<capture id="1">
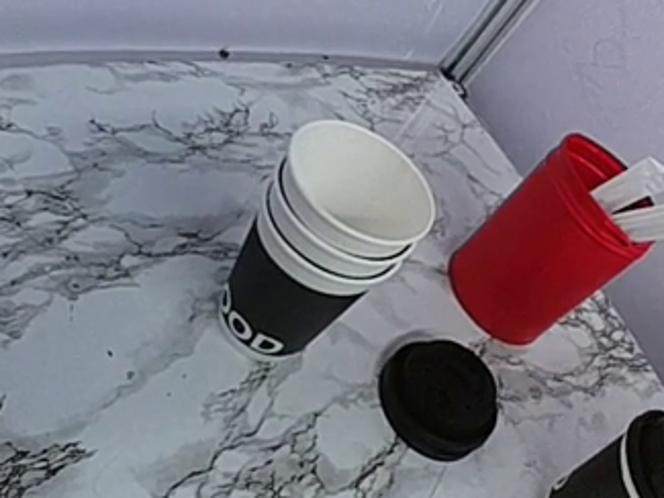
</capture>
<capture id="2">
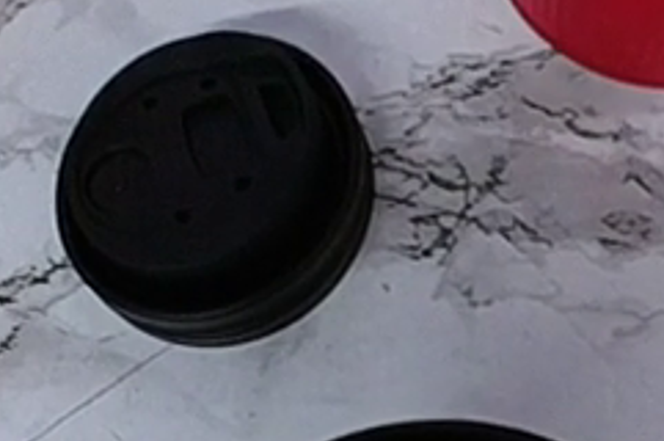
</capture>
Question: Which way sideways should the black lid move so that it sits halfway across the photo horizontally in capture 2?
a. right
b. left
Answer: a.

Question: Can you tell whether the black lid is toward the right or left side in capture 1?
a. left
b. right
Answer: b.

